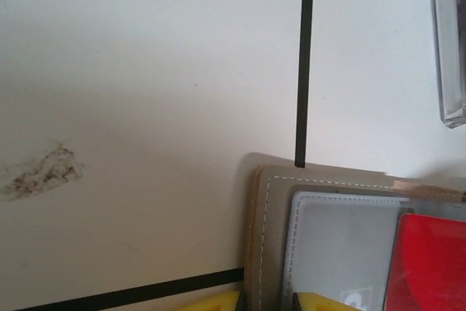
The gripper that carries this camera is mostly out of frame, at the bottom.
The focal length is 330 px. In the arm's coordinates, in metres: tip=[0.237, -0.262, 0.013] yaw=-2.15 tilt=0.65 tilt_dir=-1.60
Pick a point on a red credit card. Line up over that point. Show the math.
Red credit card: at (460, 280)
Spot straight below the gripper: (269, 307)
Offset right in the picture ≈ 0.066 m
Offset up in the picture ≈ -0.001 m
Picture right, in the arm's axes = (cos(yaw), sin(yaw)) = (cos(-2.15), sin(-2.15)) = (-0.547, -0.837)
Picture up, in the arm's axes = (-sin(yaw), cos(yaw)) = (0.837, -0.547)
Move = offset right * picture right + offset up * picture up = 0.066 * (-0.547, -0.837) + (-0.001) * (0.837, -0.547) = (-0.037, -0.055) m
Goal = tip + move = (0.237, -0.262) + (-0.037, -0.055) = (0.200, -0.317) m
Length of the move = sqrt((-0.037)^2 + (-0.055)^2) = 0.066 m
Lined up before the move (within 0.02 m)? 0.066 >= 0.02, so no
